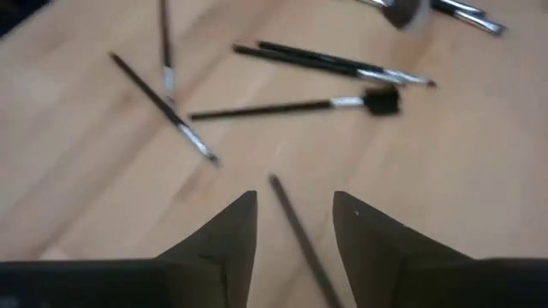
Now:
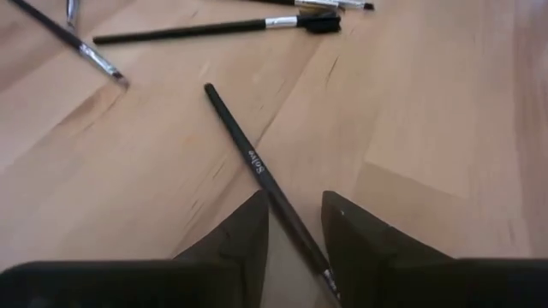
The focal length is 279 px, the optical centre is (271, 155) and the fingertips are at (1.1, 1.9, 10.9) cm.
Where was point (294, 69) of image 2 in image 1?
[356, 154]
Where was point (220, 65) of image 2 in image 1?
[292, 146]
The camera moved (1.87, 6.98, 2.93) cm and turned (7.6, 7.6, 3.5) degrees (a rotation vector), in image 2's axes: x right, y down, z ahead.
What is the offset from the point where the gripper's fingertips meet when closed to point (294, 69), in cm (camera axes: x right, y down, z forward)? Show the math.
In image 1: (356, 154)
Lens distortion: small
With the camera's turn undone = (356, 154) rotated by (-7.6, -7.6, -3.5) degrees = (318, 187)
Parallax in y = 187 - 69 = 118 px
Pixels from centre = 187 - 155 = 32 px
Depth = (focal length * move down - pixels from centre * move ahead) / parallax = (279 * 6.98 - 32 * 2.93) / 118 = (1947.42 - 93.76) / 118 = 1853.66 / 118 = 15.7 cm
Right of the camera = (x - centre x) * depth / focal length = (294 - 271) * 15.7 / 279 = 1.3 cm
Down from the camera = (y - centre y) * depth / focal length = (69 - 155) * 15.7 / 279 = -4.8 cm
Offset = (right, down, depth) - fingertips = (1.3, -4.8, 15.7) - (1.1, 1.9, 10.9) = (0.2, -6.7, 4.8) cm
Would the fingertips close on that exact spot? no
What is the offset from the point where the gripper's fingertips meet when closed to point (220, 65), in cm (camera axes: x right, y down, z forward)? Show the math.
In image 1: (292, 146)
Lens distortion: small
With the camera's turn undone = (292, 146) rotated by (-7.6, -7.6, -3.5) degrees = (255, 183)
Parallax in y = 183 - 65 = 118 px
Pixels from centre = 183 - 155 = 28 px
Depth = (focal length * move down - pixels from centre * move ahead) / parallax = (279 * 6.98 - 28 * 2.93) / 118 = (1947.42 - 82.04) / 118 = 1865.38 / 118 = 15.8 cm
Right of the camera = (x - centre x) * depth / focal length = (220 - 271) * 15.8 / 279 = -2.9 cm
Down from the camera = (y - centre y) * depth / focal length = (65 - 155) * 15.8 / 279 = -5.1 cm
Offset = (right, down, depth) - fingertips = (-2.9, -5.1, 15.8) - (1.1, 1.9, 10.9) = (-4.0, -7.0, 4.9) cm
Would the fingertips close on that exact spot? no
